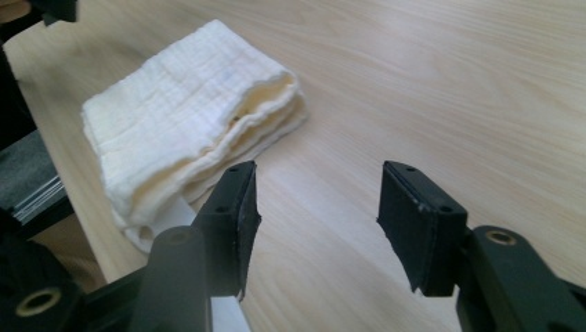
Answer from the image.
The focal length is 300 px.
closer: the spot at pixel column 547, row 255 or the spot at pixel column 489, row 17: spot at pixel column 547, row 255
distance from camera to the spot at pixel column 296, row 300 (centimeters): 14.1
camera proximity the spot at pixel column 336, row 202 vs the spot at pixel column 263, row 64: spot at pixel column 336, row 202
